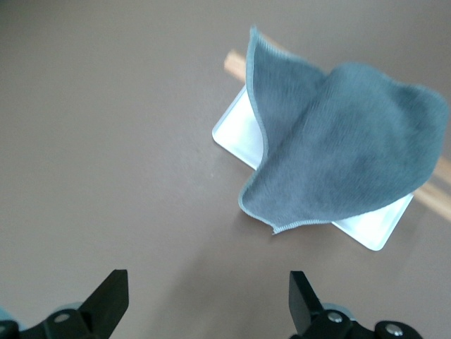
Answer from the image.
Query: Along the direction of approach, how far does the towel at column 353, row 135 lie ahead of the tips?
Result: ~3.9 cm
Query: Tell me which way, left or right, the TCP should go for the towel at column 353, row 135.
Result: right
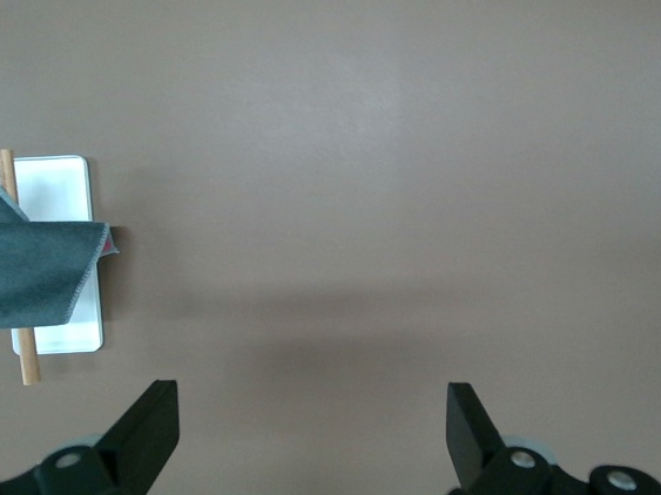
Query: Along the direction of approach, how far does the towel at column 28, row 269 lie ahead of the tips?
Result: ~28.3 cm
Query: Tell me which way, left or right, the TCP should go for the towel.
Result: left
